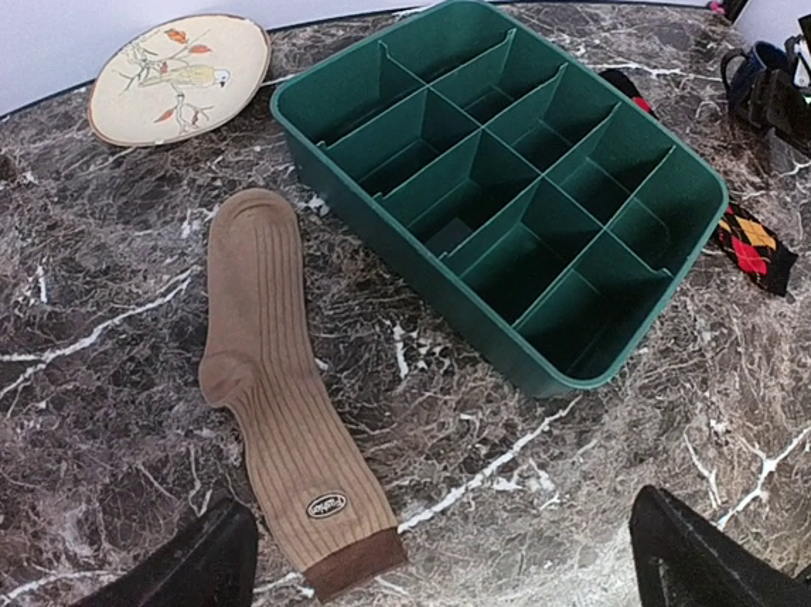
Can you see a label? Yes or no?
yes

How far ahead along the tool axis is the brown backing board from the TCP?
no brown backing board in view

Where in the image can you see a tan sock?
x=269, y=338

